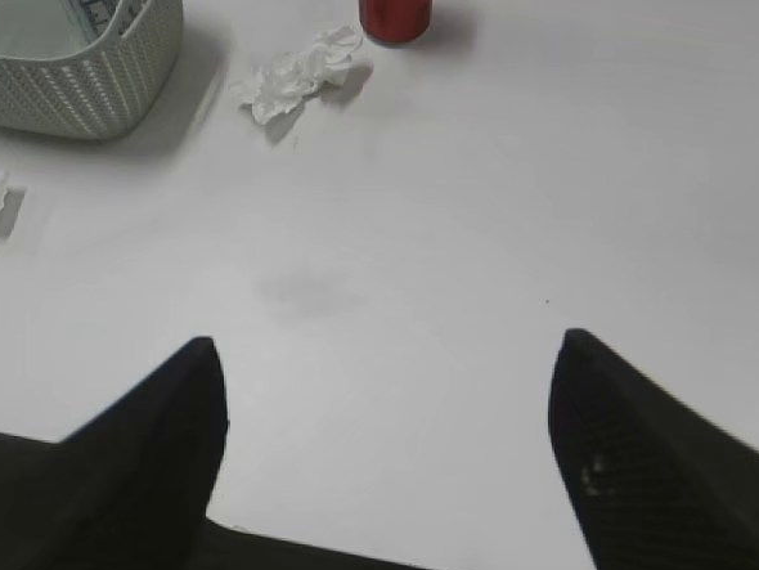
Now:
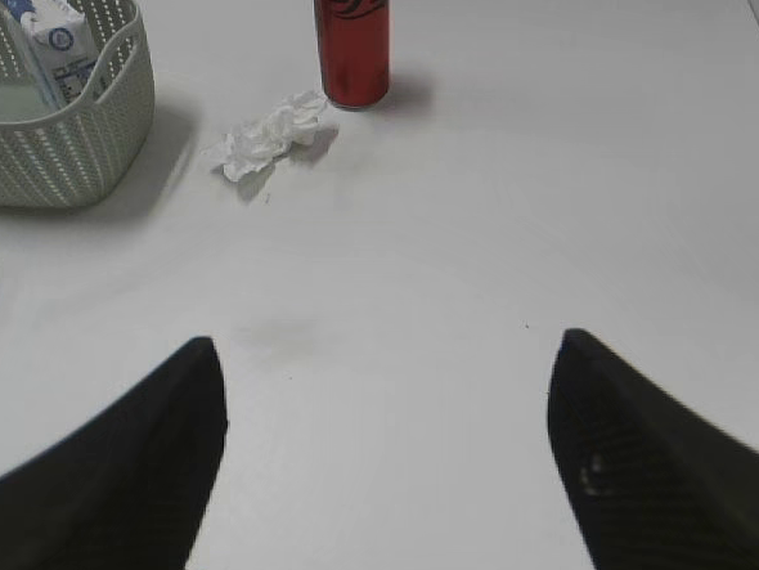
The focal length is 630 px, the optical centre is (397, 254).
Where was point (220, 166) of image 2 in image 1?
[249, 105]
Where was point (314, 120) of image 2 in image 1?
[348, 59]
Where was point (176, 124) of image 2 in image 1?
[206, 51]
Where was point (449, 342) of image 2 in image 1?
[467, 312]
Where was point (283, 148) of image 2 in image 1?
[314, 87]
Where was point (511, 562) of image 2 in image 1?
[505, 534]
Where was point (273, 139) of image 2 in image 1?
[304, 77]
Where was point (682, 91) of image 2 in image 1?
[746, 47]
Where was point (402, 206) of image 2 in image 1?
[431, 161]
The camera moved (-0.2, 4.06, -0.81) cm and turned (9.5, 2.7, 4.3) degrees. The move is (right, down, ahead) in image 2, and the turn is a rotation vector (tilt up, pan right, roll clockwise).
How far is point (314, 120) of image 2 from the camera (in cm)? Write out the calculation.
Same point in image 1: (348, 59)
Lens distortion: small
Corrected for the turn = (348, 59) rotated by (-9.5, -2.7, -4.3) degrees = (310, 173)
Shift in y = 173 - 120 = 53 px
Pixels from centre = 173 - 254 = -81 px
Depth = (focal length · move down - pixels from centre · move ahead) / shift = (630 · 4.06 - (-81) · (-0.81)) / 53 = (2557.8 - 65.61) / 53 = 2492.19 / 53 = 47.0 cm
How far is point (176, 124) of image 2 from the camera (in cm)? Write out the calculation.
Same point in image 1: (206, 51)
Lens distortion: small
Corrected for the turn = (206, 51) rotated by (-9.5, -2.7, -4.3) degrees = (170, 175)
Shift in y = 175 - 124 = 51 px
Pixels from centre = 175 - 254 = -79 px
Depth = (focal length · move down - pixels from centre · move ahead) / shift = (630 · 4.06 - (-79) · (-0.81)) / 51 = (2557.8 - 63.99) / 51 = 2493.81 / 51 = 48.9 cm
